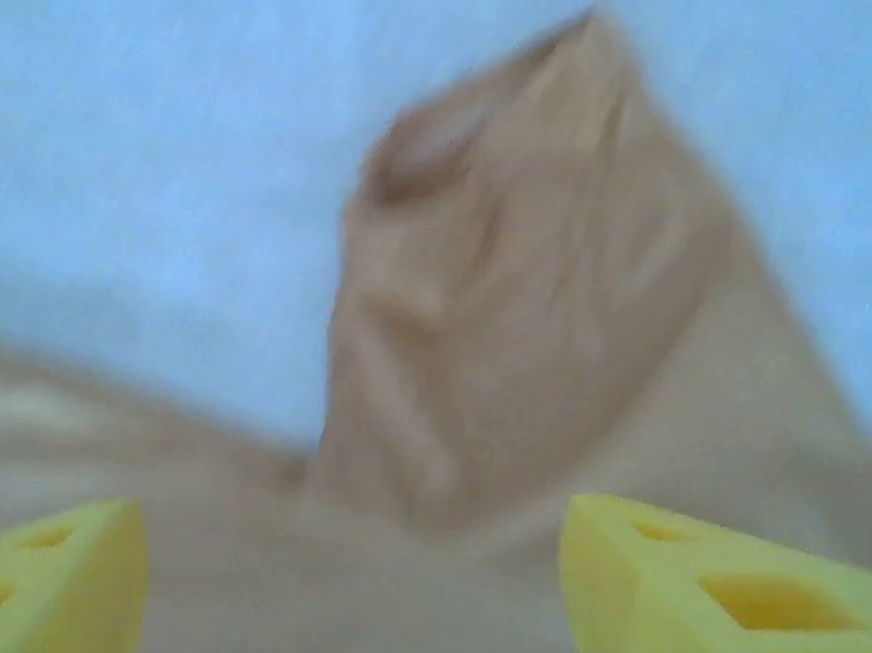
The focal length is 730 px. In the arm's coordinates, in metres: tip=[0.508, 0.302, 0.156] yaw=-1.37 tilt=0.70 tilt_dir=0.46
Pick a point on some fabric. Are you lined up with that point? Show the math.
Fabric: pixel (560, 322)
Going straight down, the gripper lands at: (444, 468)
Offset right in the image ≈ 0.036 m
Offset up in the image ≈ 0.043 m
Image right, in the arm's axes = (cos(yaw), sin(yaw)) = (cos(-1.37), sin(-1.37)) = (0.199, -0.980)
Image up, in the arm's axes = (-sin(yaw), cos(yaw)) = (0.980, 0.199)
Move = offset right · image right + offset up · image up = 0.036 · (0.199, -0.980) + 0.043 · (0.980, 0.199) = (0.049, -0.027) m
Target = tip + move = (0.508, 0.302) + (0.049, -0.027) = (0.557, 0.275) m
Length of the move = √(0.049² + (-0.027)²) = 0.056 m
Lined up (within 0.02 m)? 0.056 ≥ 0.02, so no
